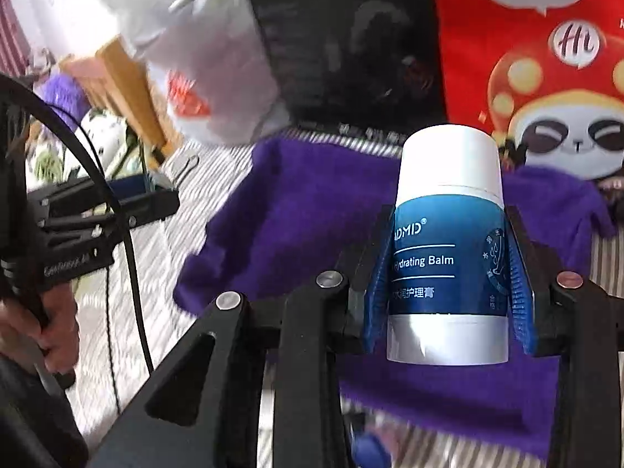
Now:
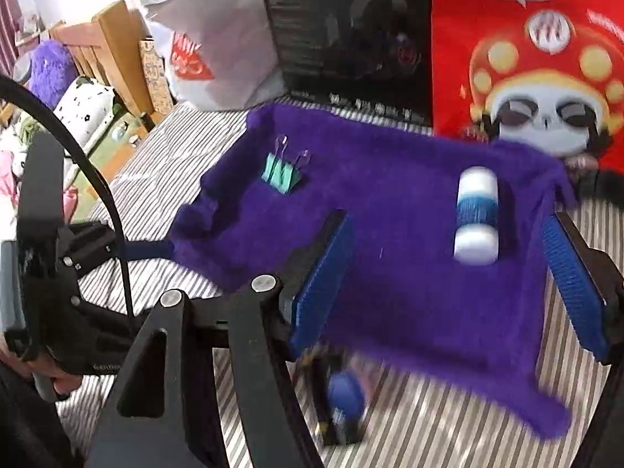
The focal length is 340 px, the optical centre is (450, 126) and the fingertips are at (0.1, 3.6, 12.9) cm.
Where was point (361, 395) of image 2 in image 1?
[386, 454]
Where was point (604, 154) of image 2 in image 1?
out of view
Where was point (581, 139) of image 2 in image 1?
[616, 160]
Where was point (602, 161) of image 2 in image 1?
out of view
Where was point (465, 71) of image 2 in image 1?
[483, 94]
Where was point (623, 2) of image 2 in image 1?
out of view
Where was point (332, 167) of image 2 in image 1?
[345, 204]
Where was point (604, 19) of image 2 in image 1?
out of view
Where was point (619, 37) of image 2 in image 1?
out of view
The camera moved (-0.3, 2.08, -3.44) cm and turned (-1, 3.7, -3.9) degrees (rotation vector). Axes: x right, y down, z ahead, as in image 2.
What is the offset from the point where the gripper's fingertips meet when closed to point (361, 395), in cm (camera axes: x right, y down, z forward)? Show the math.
In image 1: (386, 454)
Lens distortion: too large to triangulate
Depth ≈ 16.6 cm
Right of the camera ≈ -5.8 cm
Down from the camera ≈ 17.7 cm
From the fingertips = (right, down, depth) − fingertips = (-5.8, 17.7, 16.6) − (0.1, 3.6, 12.9) = (-5.9, 14.1, 3.7) cm
Would the fingertips close on that exact spot? no
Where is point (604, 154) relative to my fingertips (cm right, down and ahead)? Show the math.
In image 1: out of view, so can't triangulate
Depth ≈ 31.8 cm
Right of the camera ≈ 15.7 cm
Down from the camera ≈ 2.8 cm
From the fingertips = (right, down, depth) − fingertips = (15.7, 2.8, 31.8) − (0.1, 3.6, 12.9) = (15.6, -0.8, 18.9) cm
Would the fingertips close on that exact spot? no
